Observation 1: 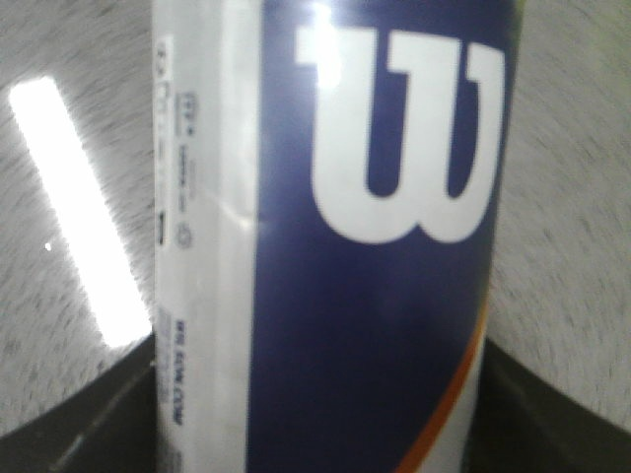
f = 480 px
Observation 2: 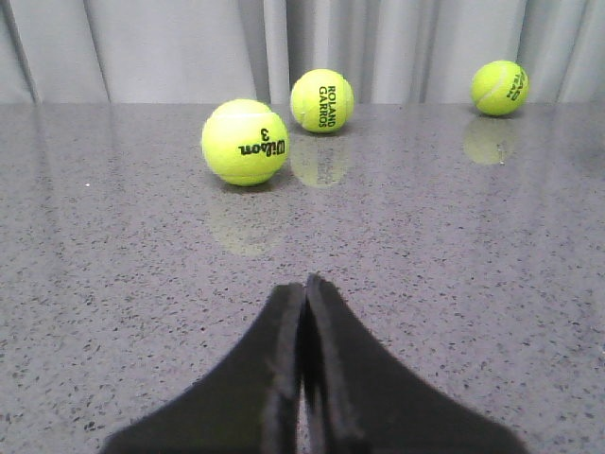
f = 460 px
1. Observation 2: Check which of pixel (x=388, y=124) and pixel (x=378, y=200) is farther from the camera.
Pixel (x=388, y=124)
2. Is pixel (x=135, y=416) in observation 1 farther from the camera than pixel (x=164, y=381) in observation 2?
Nope
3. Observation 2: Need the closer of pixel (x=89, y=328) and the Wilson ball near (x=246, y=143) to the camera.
Pixel (x=89, y=328)
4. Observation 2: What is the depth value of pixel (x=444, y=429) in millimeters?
60 millimeters
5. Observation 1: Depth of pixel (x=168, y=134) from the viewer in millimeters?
73 millimeters
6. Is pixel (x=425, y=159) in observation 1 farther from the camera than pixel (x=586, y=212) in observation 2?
Nope
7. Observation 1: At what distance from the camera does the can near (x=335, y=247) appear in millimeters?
66 millimeters
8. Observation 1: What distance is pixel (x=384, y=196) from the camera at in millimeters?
67 millimeters
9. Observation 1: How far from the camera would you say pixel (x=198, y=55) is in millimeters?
65 millimeters
